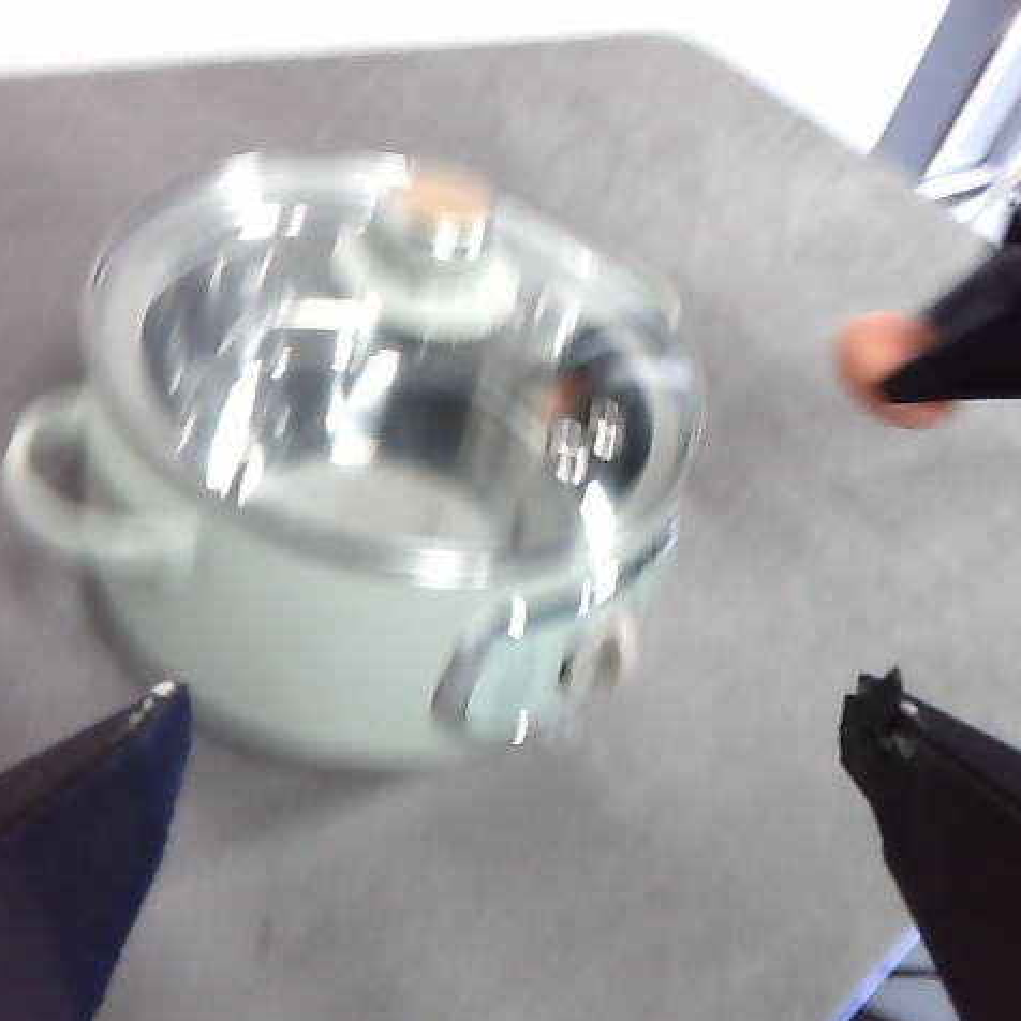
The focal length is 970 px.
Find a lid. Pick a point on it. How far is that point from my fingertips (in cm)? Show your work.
Where the fingertips would meet: at (521, 712), depth ≈ 13.3 cm
Lid: at (404, 419), depth ≈ 47.9 cm
Forward = object depth − fingertip depth = 47.9 − 13.3 = 34.6 cm
Right of the fingertips ≈ -5.8 cm
Down from the fingertips ≈ -7.5 cm
Total distance = √(forward² + right² + down²) = √(34.6² + (-5.8)² + (-7.5)²) = 35.9 cm
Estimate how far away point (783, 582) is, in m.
0.551
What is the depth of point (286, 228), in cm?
42.2
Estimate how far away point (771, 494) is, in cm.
60.2
